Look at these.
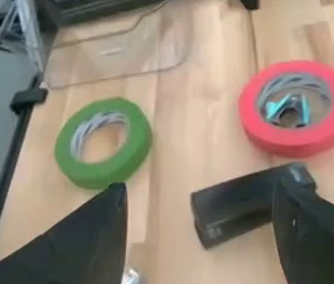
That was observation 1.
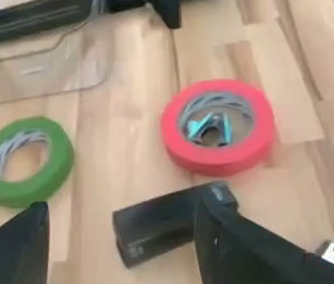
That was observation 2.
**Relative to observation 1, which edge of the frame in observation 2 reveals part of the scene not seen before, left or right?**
right

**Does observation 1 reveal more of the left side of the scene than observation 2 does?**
yes

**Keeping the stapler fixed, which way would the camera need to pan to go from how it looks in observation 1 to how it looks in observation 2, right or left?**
right

